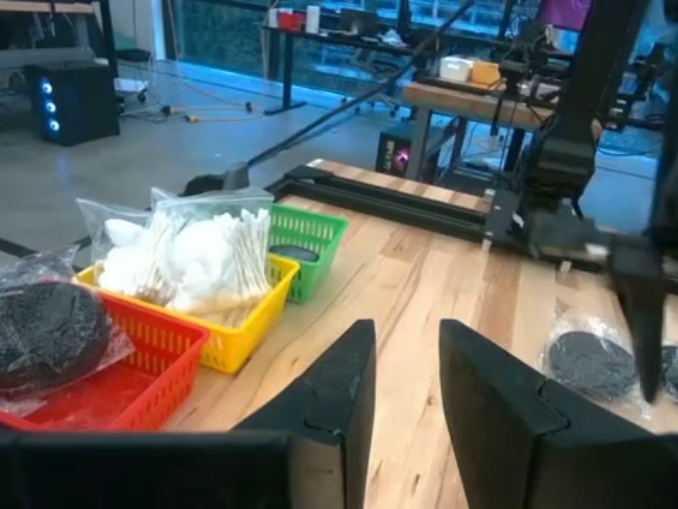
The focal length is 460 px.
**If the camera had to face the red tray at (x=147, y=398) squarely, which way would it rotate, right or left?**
left

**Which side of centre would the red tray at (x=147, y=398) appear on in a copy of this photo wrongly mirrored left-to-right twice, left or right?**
left

